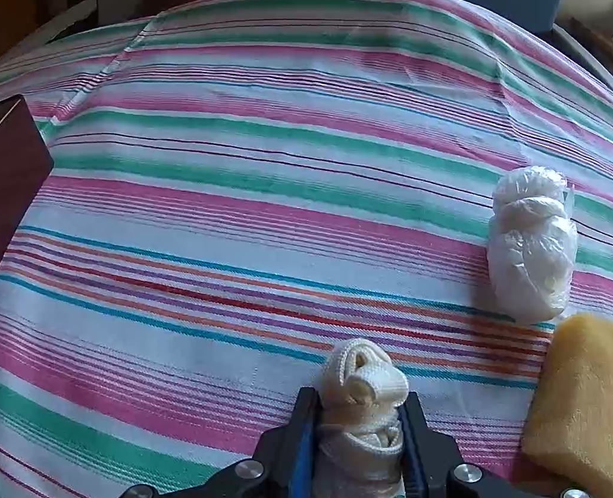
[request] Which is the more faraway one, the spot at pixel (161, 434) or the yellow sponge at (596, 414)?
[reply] The spot at pixel (161, 434).
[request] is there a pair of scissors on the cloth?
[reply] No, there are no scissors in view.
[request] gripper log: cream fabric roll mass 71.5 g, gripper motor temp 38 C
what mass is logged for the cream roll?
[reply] 71.5 g
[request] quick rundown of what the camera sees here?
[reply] A striped, multicolored cloth covers the surface, with a rolled cream fabric bundle between the black gripper fingers at the bottom. On the right there's a shiny white wrapped bundle and a yellow block that looks like a sponge. Part of a dark brown object shows at the left edge.
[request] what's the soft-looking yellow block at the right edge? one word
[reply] Sponge
